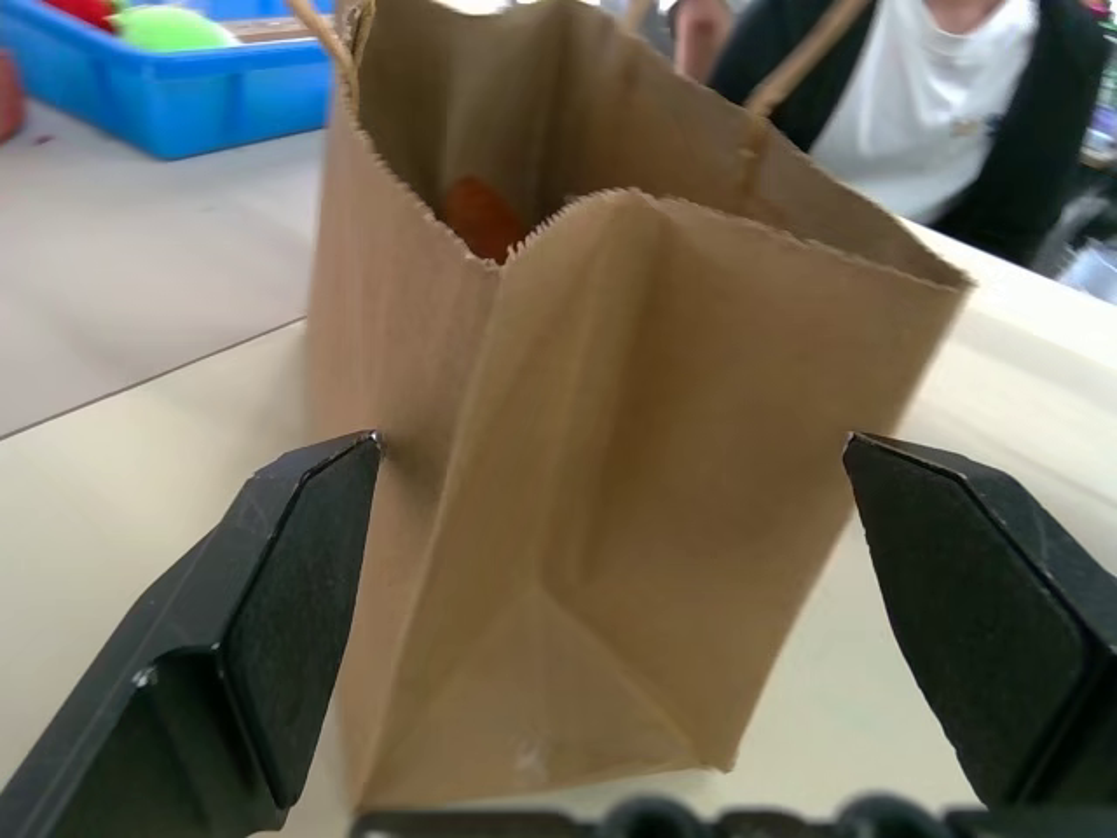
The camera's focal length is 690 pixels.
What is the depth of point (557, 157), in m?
0.223
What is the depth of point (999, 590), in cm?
7.0
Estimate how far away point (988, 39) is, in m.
0.836
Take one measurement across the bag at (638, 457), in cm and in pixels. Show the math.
True span ≈ 19.6 cm
Edge pixels: (632, 36), (644, 773)
Span in pixels = √((644 − 632)² + (773 − 36)²) = 737 px
